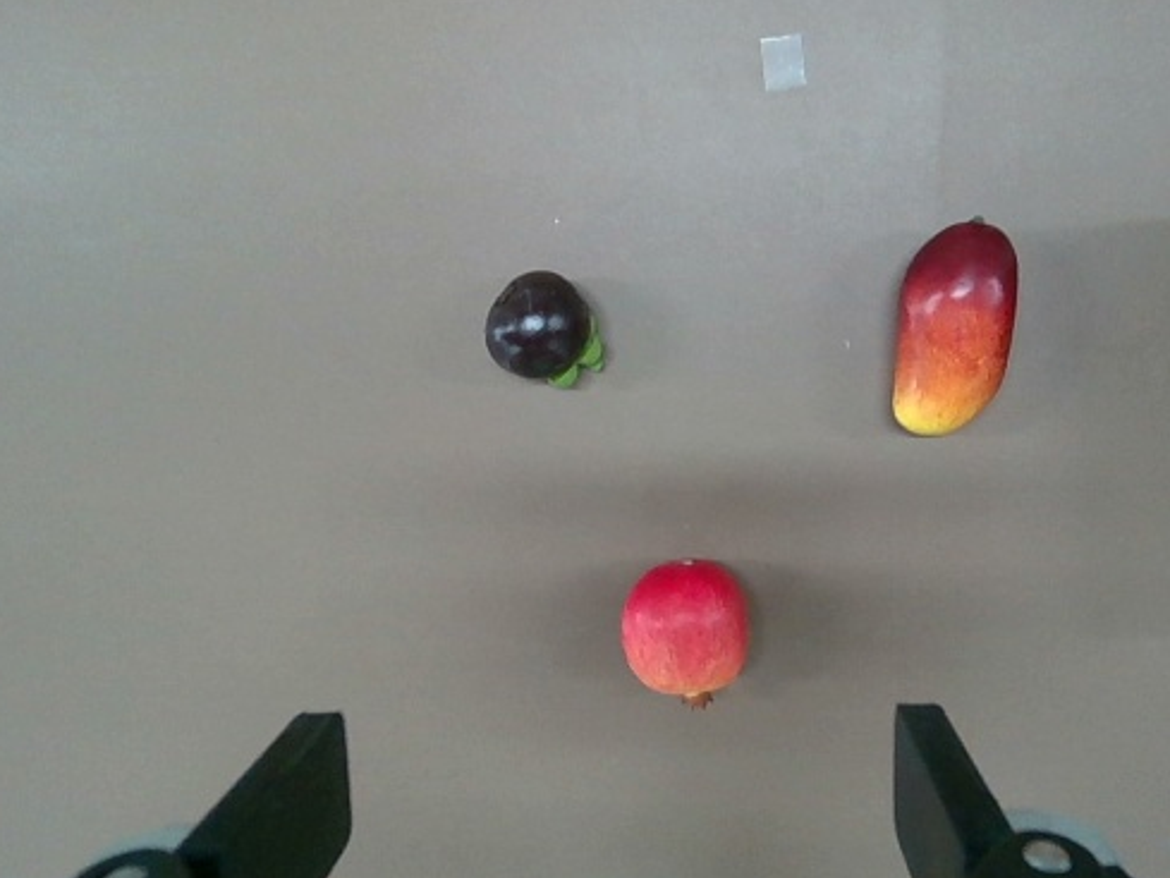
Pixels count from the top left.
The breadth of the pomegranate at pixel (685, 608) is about 7 centimetres.
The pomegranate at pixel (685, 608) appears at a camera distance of 52 centimetres.
